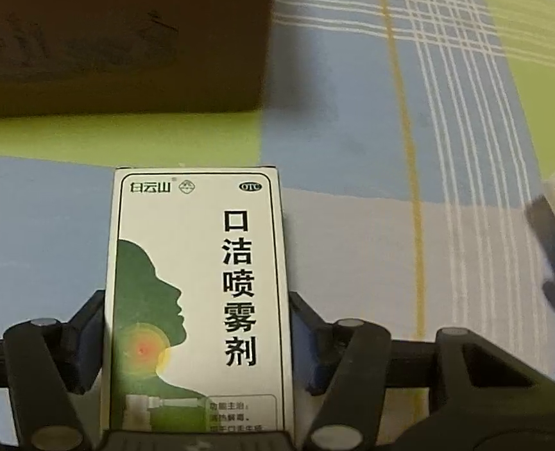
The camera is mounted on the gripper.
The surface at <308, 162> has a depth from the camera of 0.20 m.
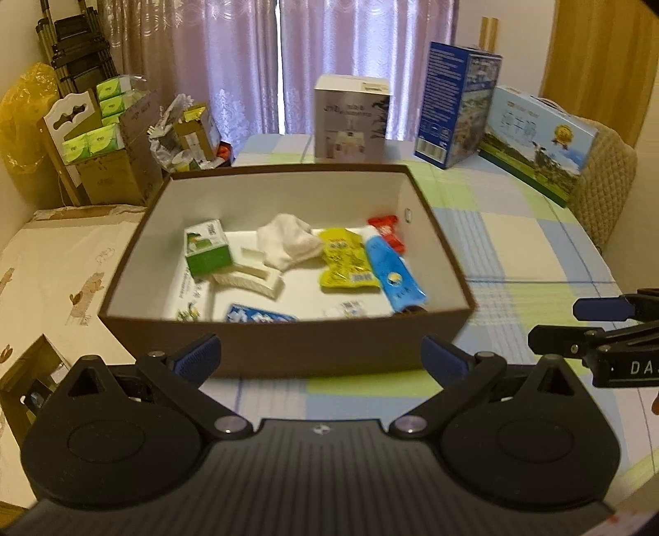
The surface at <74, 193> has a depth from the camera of 0.93 m.
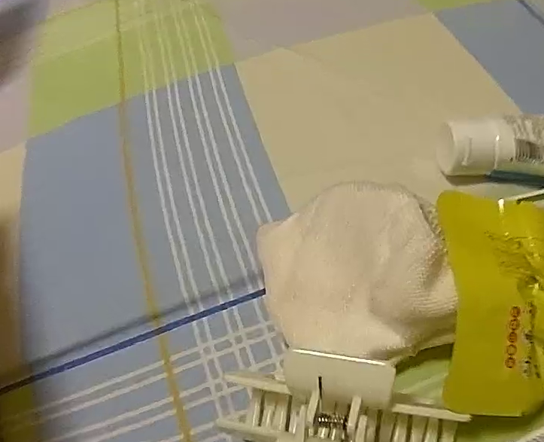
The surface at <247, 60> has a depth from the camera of 0.35 m.
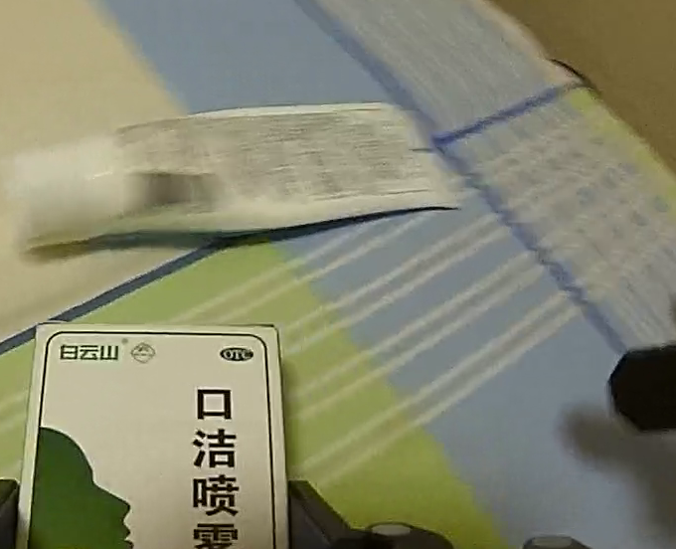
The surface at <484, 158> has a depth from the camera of 0.25 m.
